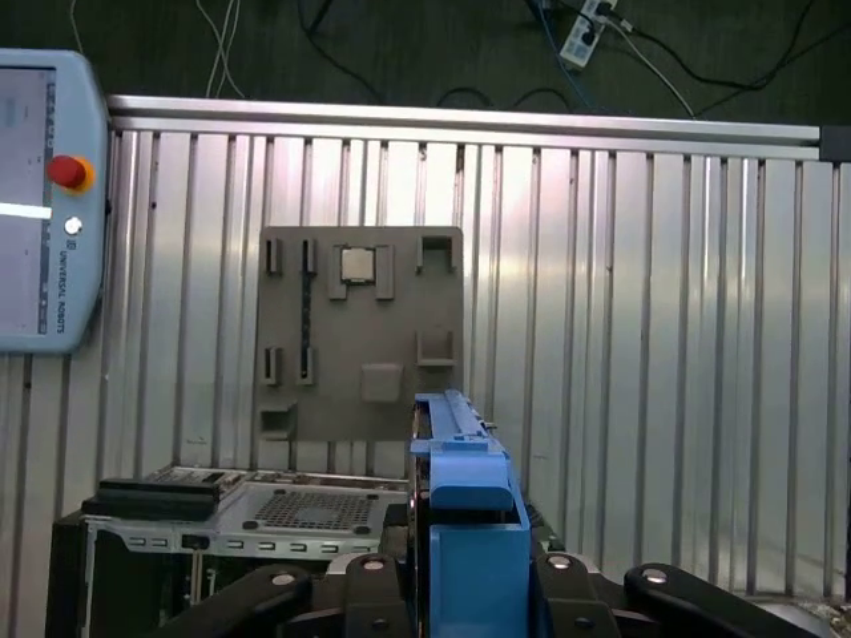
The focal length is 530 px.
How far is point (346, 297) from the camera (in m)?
0.538
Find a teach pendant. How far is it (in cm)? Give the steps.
Position in the image: (40, 200)
Opposite edges: (54, 51), (54, 352)
Span in pixels = 352 - 51 = 301 px
True span ~ 29.6 cm
Distance from the camera = focal length * true span / span in pixels = 530 * 29.6 / 301 = 52.1 cm
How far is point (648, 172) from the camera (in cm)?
55.7
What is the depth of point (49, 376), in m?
0.543
